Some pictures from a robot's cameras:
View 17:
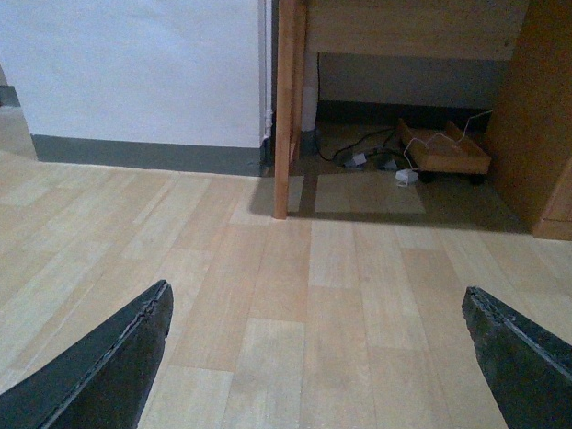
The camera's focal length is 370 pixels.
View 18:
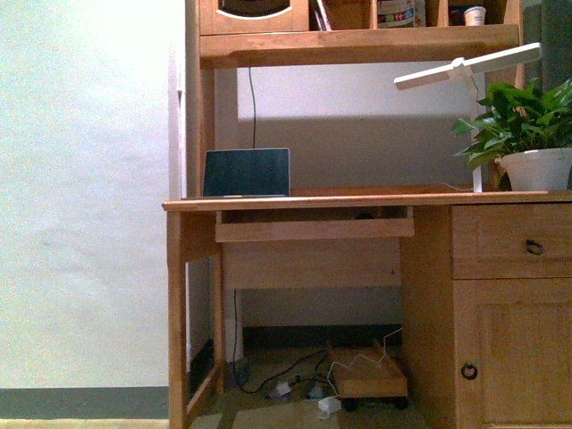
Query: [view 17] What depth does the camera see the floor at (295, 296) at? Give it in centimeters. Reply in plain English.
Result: About 83cm from the camera.
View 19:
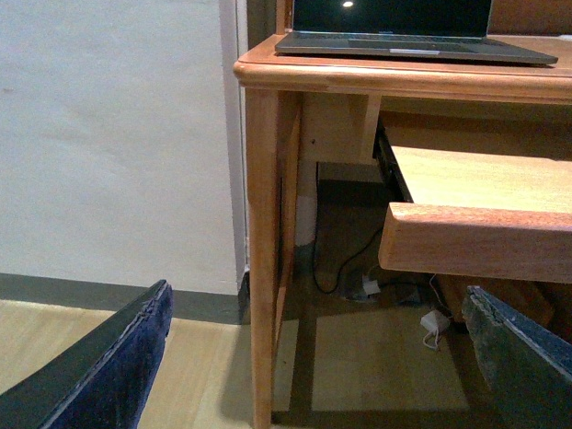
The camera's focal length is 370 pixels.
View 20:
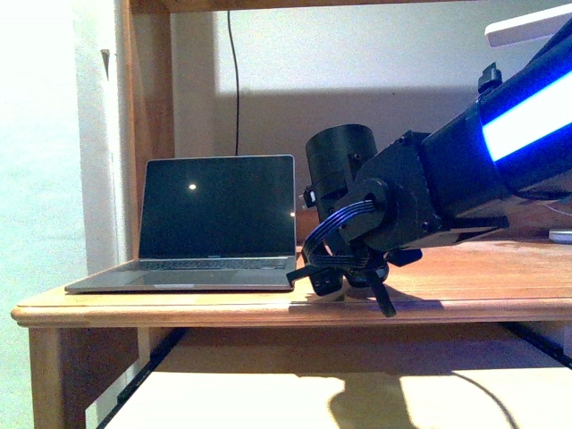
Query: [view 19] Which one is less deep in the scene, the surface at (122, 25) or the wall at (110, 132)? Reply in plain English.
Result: It looks like the surface at (122, 25) is nearer.
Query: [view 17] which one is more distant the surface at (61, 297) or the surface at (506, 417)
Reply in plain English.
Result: The more distant is the surface at (61, 297).
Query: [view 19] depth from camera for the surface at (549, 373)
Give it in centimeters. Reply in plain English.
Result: It's 7cm away.
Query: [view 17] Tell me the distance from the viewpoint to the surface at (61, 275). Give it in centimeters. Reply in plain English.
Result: I'd say 85cm.
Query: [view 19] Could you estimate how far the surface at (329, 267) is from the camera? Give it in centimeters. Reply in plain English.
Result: That's 118cm.
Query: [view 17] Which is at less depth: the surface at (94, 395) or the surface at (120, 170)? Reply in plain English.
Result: The surface at (94, 395) is nearer.
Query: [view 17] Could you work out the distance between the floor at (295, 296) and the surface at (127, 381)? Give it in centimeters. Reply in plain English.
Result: That's roughly 77cm.
